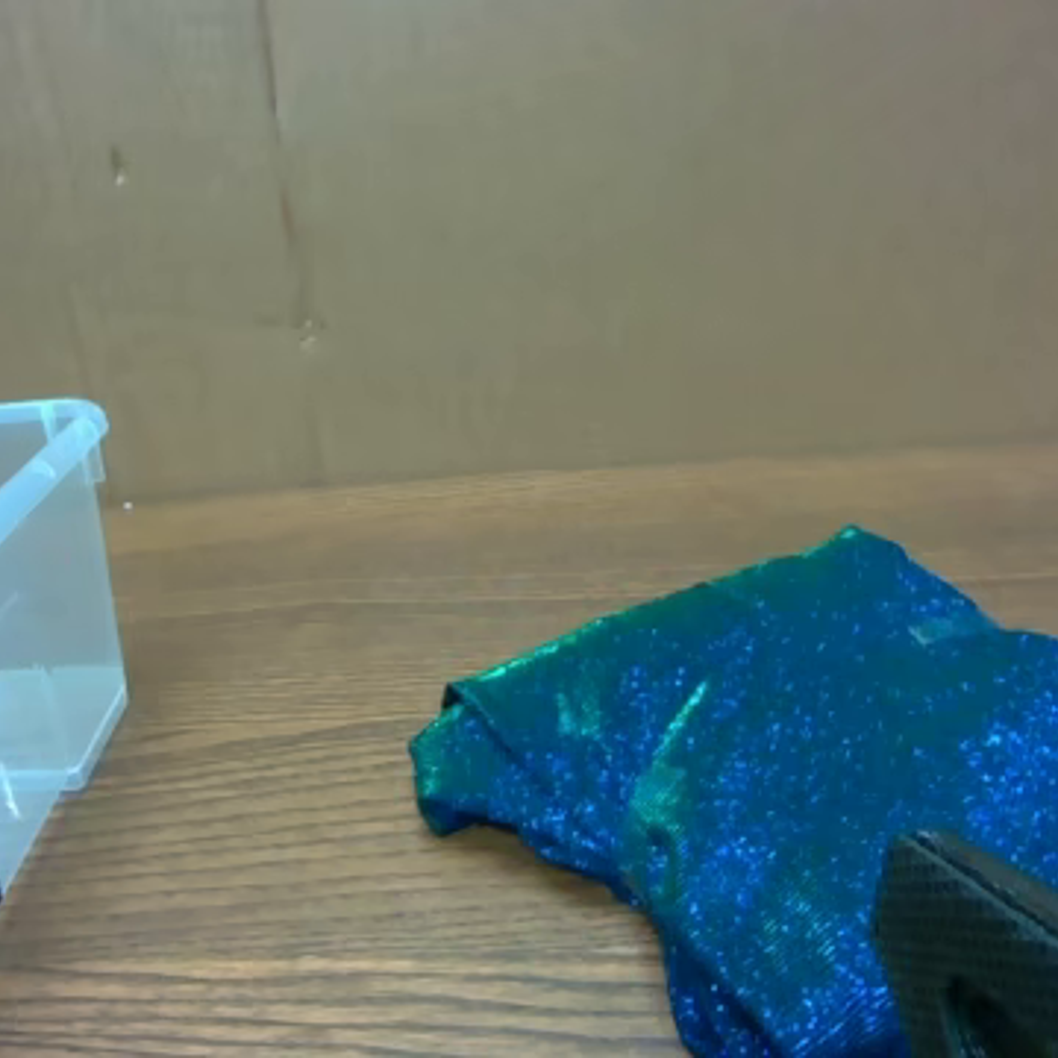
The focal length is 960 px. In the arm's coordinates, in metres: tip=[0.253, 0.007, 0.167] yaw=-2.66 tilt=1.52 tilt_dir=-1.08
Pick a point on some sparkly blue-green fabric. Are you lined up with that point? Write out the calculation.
Sparkly blue-green fabric: pixel (797, 715)
Where the gripper would land, going straight down: below the image
Gap right in the image ≈ 0.110 m
Gap up in the image ≈ 0.194 m
Image right, in the arm's axes = (cos(yaw), sin(yaw)) = (cos(-2.66), sin(-2.66)) = (-0.886, -0.463)
Image up, in the arm's axes = (-sin(yaw), cos(yaw)) = (0.463, -0.886)
Move = gap right × image right + gap up × image up = 0.110 × (-0.886, -0.463) + 0.194 × (0.463, -0.886) = (-0.008, -0.223) m
Goal = tip + move = (0.253, 0.007) + (-0.008, -0.223) = (0.245, -0.216) m
Length of the move = √((-0.008)² + (-0.223)²) = 0.223 m
Lined up (within 0.02 m)? 0.223 ≥ 0.02, so no
